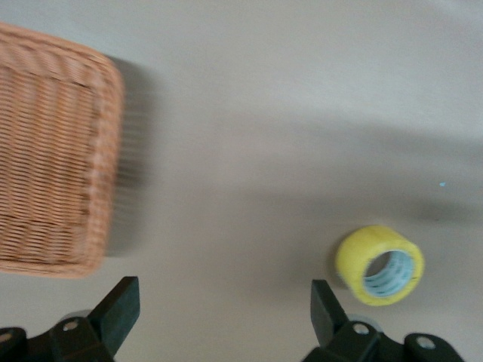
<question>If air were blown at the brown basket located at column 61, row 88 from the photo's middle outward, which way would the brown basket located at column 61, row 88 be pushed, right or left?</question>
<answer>Left.</answer>
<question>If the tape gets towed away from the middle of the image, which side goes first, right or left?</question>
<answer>Right.</answer>
